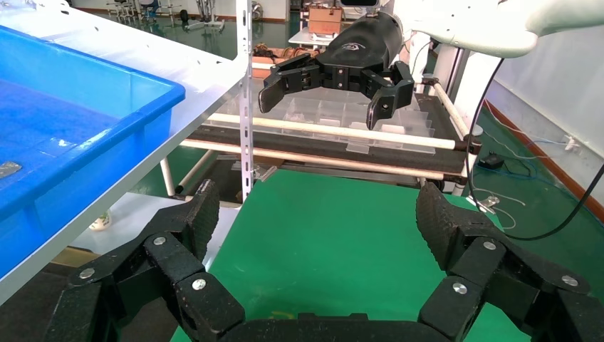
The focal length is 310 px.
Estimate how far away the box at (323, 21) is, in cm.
284.8
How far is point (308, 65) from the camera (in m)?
0.317
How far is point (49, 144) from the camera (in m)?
0.324
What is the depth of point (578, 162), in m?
2.030
